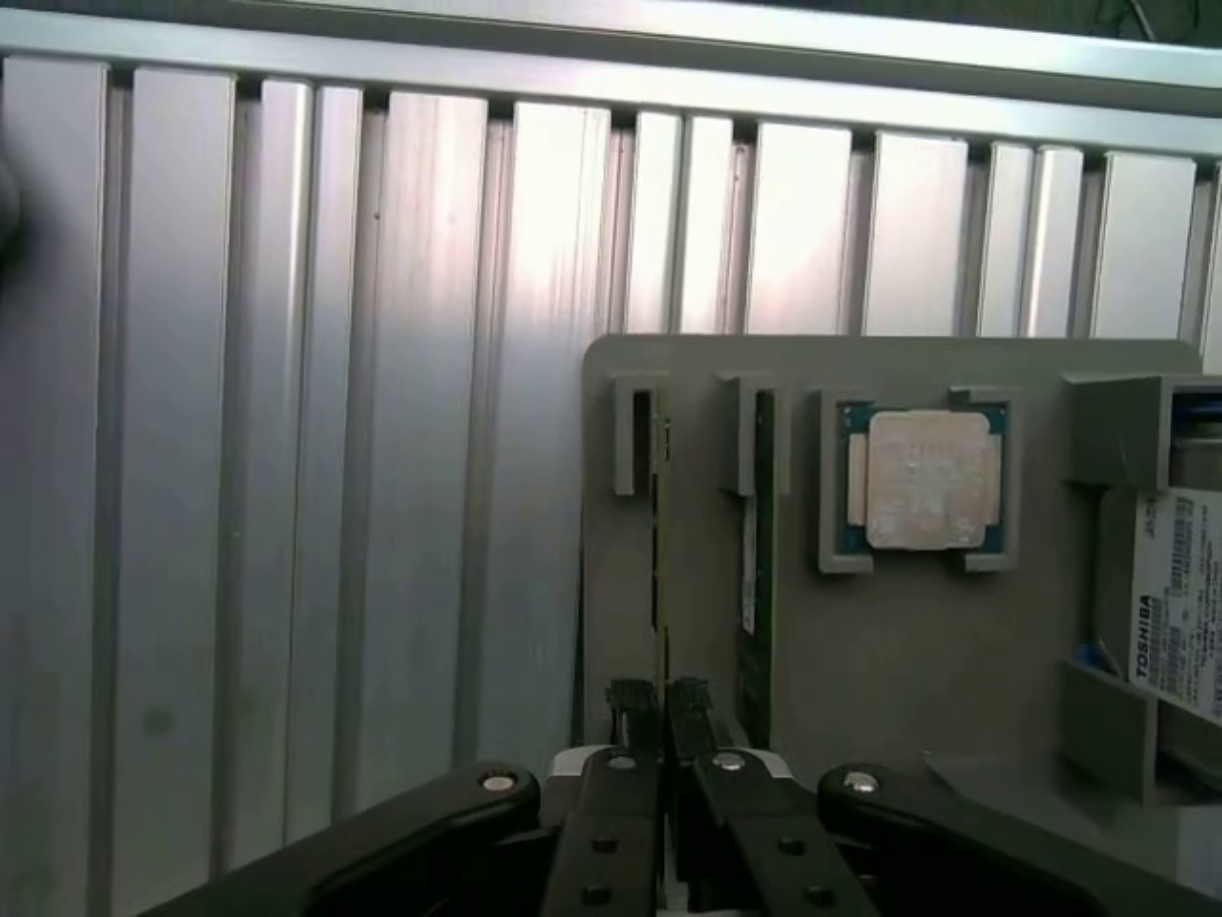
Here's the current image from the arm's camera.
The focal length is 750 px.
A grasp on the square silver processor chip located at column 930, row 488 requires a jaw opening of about 4.4 cm.
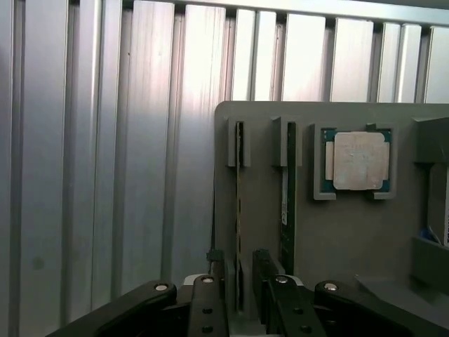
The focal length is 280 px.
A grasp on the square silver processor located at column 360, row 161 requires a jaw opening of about 4.3 cm.
